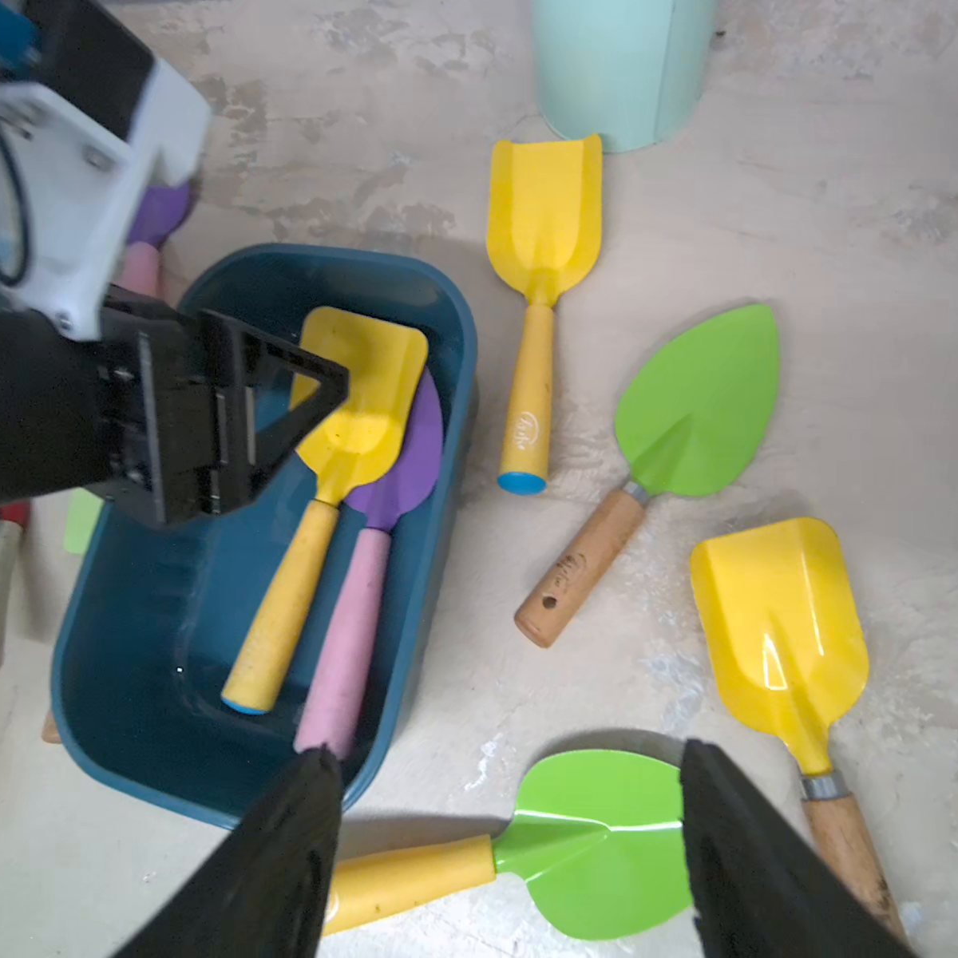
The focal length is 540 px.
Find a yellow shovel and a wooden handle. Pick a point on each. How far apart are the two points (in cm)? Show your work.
Yellow shovel: at (544, 194), depth ≈ 33.1 cm
Wooden handle: at (565, 587), depth ≈ 25.4 cm
Difference across the image ≈ 20.9 cm
Depth difference = 33.1 − 25.4 = 7.7 cm
Straight-line distance = √(difference across the image² + depth difference²) = √(20.9² + 7.7²) = 22.3 cm
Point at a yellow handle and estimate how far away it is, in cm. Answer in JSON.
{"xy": [256, 676], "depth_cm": 26.6}
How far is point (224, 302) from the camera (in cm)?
30.1
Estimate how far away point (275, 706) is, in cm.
28.8
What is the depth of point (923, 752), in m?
0.246
